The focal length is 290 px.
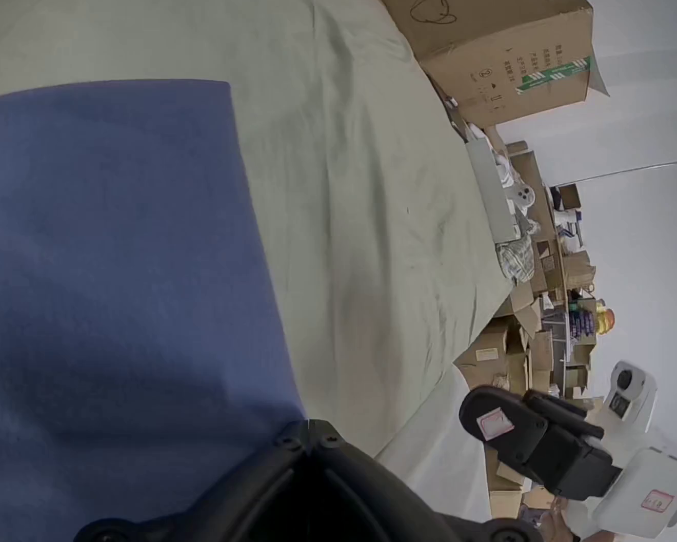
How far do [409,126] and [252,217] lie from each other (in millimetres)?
312

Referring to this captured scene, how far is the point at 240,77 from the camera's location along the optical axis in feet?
0.50

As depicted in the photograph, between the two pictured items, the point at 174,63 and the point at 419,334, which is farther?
the point at 419,334

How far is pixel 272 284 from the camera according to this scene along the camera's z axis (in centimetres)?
14.1

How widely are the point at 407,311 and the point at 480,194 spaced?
0.58m

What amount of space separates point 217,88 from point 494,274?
0.65 m

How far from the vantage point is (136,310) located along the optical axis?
0.09 m

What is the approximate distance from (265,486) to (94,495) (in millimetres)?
70

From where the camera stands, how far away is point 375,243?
0.743 feet

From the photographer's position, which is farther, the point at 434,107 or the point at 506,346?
the point at 506,346

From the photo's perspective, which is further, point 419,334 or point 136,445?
point 419,334

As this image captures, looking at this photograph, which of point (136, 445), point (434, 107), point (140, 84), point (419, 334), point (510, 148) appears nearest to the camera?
point (136, 445)

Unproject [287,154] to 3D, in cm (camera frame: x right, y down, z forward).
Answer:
(-3.0, -7.3, 17.1)

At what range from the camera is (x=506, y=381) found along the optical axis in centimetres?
111.8

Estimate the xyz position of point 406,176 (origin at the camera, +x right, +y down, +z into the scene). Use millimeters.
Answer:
(76, -104, 308)

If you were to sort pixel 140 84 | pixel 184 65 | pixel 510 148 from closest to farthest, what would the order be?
pixel 140 84 < pixel 184 65 < pixel 510 148

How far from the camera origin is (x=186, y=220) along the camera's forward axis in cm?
11.2

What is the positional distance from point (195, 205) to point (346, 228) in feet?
0.36

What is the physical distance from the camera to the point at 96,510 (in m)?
0.05

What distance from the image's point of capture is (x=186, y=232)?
111 mm

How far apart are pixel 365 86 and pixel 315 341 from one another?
27.8 centimetres

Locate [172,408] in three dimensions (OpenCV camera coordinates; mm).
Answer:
(-63, 52, 90)

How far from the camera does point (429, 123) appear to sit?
45.4 cm
